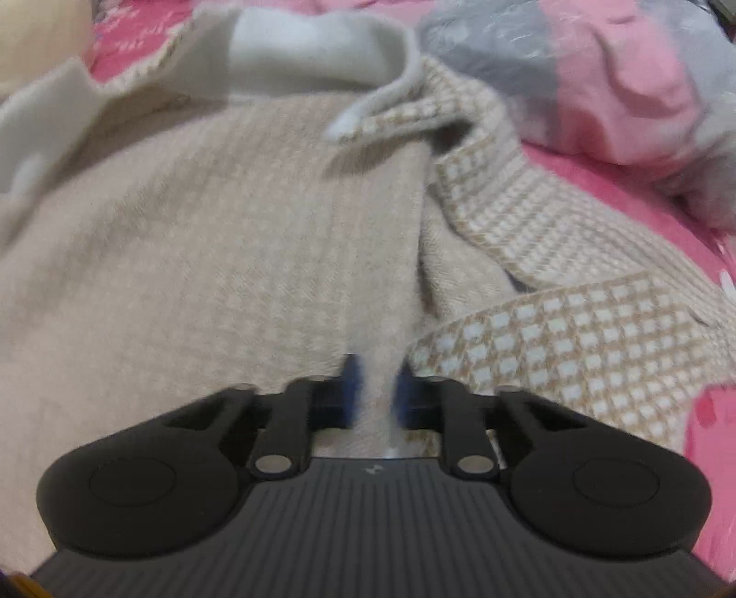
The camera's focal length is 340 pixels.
> Work out how far the point at [529, 69] is from the camera's viewpoint. In cm, please. Round it.
Approx. 25 cm.
> Estimate the camera's range to the point at [610, 489]. In cm, please. Round it.
Approx. 4 cm.
> Tell me how far into the scene the point at [585, 465] sits, measured from the camera. In cm, please. Round it.
Approx. 5 cm.
> whats closer to the camera the point at [550, 480] or the point at [637, 152]
The point at [550, 480].
> What's the camera depth reading for the point at [138, 483], in cm? Round it.
Approx. 4 cm.
> Depth estimate for the point at [327, 520], please. In cm, please. Round it.
Approx. 4 cm.
